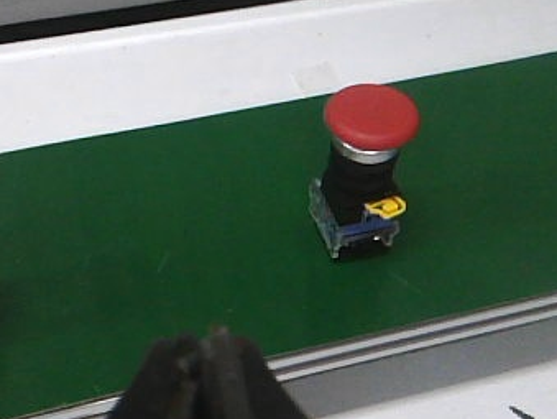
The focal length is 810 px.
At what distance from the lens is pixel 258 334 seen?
349 millimetres

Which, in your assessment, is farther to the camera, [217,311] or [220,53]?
[220,53]

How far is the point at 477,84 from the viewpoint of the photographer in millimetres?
464

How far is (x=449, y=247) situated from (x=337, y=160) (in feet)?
0.257

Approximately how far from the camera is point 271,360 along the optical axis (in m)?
0.344

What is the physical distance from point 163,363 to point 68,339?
0.828 feet

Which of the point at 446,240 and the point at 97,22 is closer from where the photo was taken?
the point at 446,240

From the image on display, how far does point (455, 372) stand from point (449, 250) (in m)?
0.079

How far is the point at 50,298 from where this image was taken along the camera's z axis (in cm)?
35.0

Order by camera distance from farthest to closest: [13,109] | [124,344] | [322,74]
[322,74]
[13,109]
[124,344]

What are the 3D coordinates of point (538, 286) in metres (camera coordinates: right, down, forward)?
(0.115, 0.035, 0.378)

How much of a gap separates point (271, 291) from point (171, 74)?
241 mm

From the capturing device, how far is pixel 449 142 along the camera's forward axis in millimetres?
434

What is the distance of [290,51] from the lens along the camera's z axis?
1.897 ft

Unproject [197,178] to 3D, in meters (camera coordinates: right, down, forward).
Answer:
(-0.040, -0.016, 0.403)

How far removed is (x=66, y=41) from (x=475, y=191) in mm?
312

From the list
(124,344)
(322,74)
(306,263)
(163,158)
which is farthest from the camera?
(322,74)

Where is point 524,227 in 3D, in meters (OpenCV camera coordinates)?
(0.116, 0.009, 0.400)

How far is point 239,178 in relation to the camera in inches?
15.97

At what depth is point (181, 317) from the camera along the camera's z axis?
1.149ft

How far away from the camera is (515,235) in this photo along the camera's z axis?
1.299 feet

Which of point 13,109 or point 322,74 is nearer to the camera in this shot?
point 13,109

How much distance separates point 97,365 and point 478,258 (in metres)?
0.180
